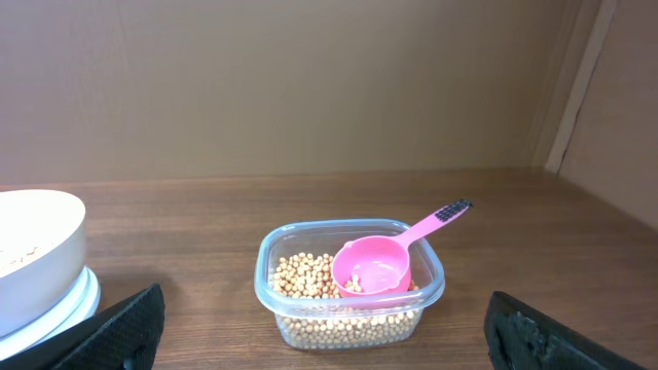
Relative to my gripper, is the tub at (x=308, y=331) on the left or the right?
It's left for the tub at (x=308, y=331).
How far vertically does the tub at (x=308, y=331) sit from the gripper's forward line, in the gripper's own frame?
A correction of 14.6 centimeters down.
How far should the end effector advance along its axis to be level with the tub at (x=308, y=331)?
12.1 centimeters more.
